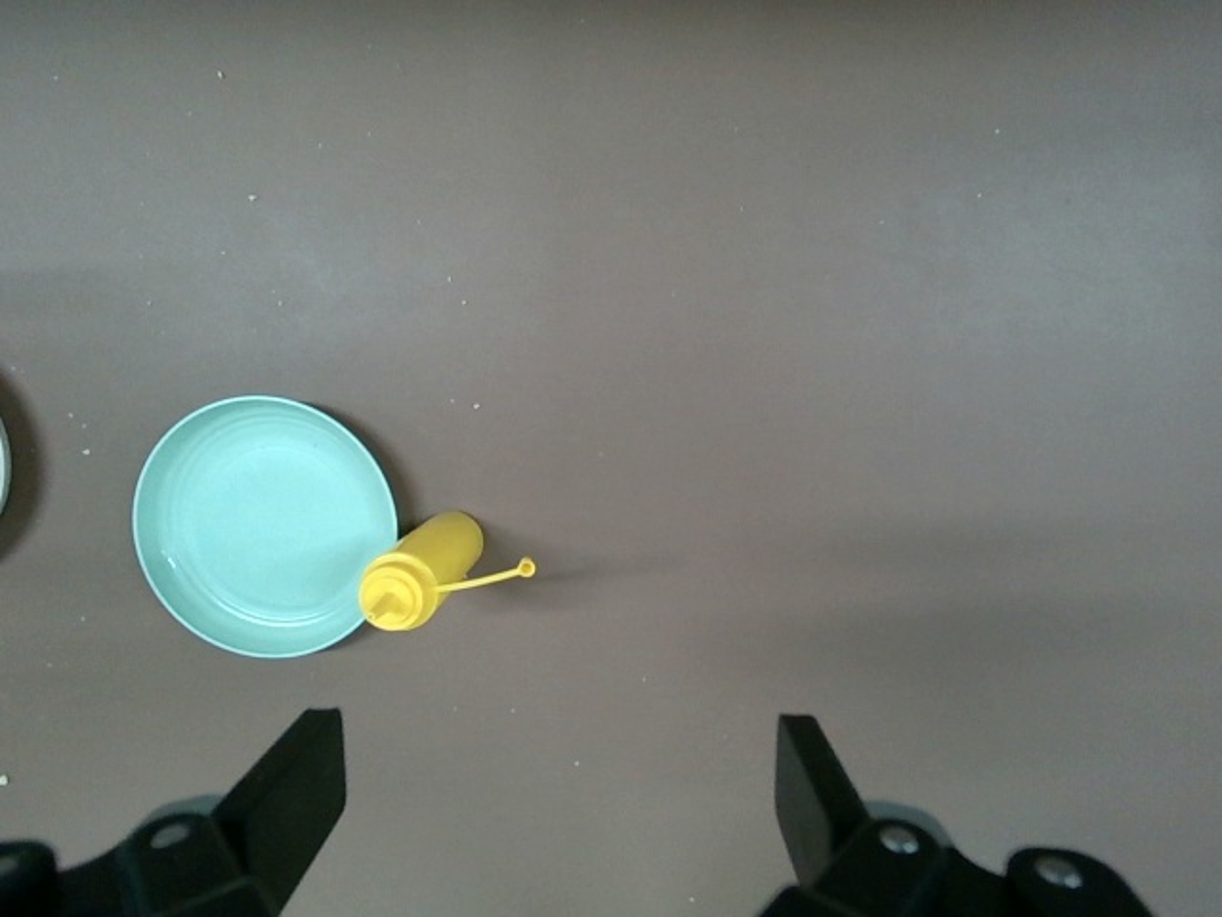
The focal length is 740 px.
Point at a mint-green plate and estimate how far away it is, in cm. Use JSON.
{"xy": [264, 505], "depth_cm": 56.2}
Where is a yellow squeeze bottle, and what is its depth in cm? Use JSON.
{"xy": [409, 581], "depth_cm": 41.8}
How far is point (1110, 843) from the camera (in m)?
0.59
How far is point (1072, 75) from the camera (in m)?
0.52
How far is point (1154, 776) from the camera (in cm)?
58.2
